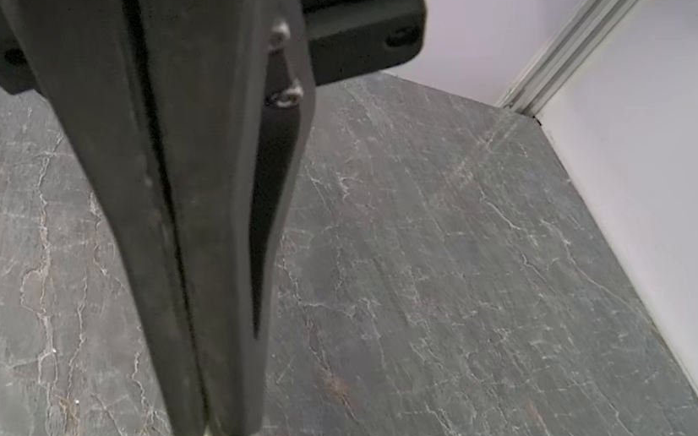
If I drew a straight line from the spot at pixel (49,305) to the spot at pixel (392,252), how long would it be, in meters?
about 0.304 m
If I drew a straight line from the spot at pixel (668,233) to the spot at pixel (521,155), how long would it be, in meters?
about 0.159 m
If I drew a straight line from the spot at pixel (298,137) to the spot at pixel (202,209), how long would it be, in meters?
about 0.040 m
